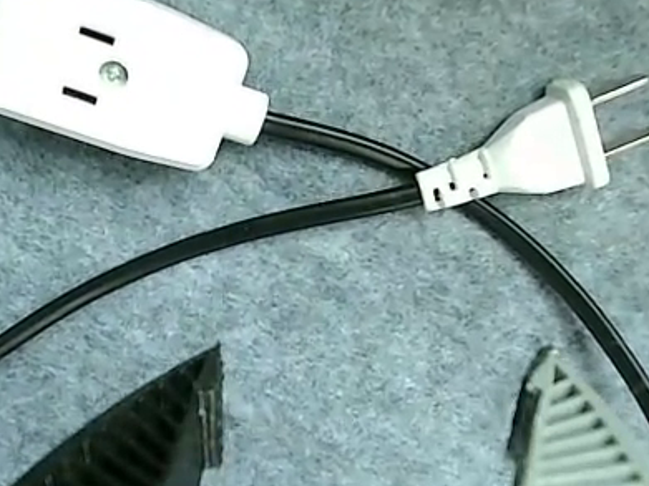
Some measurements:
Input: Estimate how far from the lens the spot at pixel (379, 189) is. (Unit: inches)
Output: 6.9in, roughly.
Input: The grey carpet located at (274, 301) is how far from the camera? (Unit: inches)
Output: Around 7.2in.
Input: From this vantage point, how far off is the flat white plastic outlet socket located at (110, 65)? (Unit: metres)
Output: 0.140m from the camera.
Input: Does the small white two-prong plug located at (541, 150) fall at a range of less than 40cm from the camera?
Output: Yep.
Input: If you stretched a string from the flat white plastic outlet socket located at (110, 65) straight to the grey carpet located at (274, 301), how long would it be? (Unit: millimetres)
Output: Roughly 70mm.
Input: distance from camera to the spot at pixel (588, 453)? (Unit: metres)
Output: That's 0.105m.
